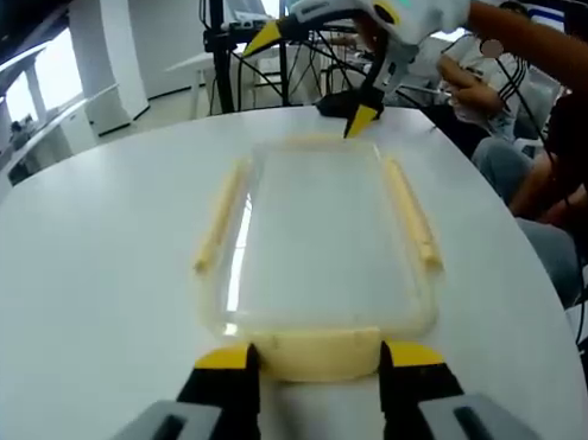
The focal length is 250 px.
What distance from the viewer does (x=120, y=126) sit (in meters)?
2.636

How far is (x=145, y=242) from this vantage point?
18.1 centimetres

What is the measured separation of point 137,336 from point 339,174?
20.4cm

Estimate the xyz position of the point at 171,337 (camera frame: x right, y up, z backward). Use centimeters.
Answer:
(-7.4, -6.8, -12.4)

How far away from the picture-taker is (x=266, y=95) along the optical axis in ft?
8.037

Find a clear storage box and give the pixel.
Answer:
(315, 237)

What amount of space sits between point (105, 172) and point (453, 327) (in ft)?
1.429

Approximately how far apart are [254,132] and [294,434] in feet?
1.009

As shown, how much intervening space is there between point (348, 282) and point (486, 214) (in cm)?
14.6

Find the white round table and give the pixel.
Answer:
(71, 255)

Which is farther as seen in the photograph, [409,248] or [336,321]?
[409,248]

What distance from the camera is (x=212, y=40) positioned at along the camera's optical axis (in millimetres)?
428

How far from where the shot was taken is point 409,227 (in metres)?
0.164

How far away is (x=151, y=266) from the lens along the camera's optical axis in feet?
0.536

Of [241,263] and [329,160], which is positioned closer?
[241,263]

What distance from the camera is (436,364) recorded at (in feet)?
0.240

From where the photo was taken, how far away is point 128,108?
2557 millimetres

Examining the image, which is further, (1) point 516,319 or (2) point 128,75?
(2) point 128,75

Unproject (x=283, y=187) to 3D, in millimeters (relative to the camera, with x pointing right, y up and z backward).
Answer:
(-9, 27, -212)
